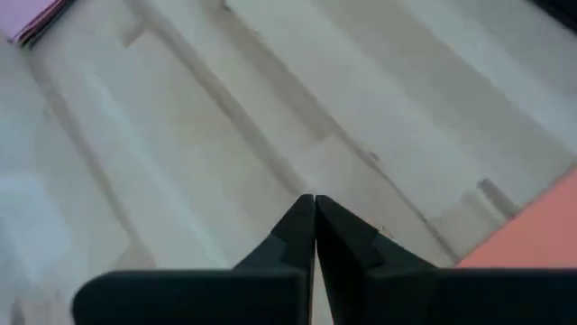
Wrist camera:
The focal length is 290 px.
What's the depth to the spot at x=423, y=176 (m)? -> It's 0.184 m away.
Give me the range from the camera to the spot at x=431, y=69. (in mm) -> The depth is 192 mm.
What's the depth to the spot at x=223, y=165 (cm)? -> 21.6 cm, roughly.
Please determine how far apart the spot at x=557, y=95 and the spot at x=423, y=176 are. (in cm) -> Around 9.0 cm, point to point.
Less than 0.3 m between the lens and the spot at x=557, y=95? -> Yes
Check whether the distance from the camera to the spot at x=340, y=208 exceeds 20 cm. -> No
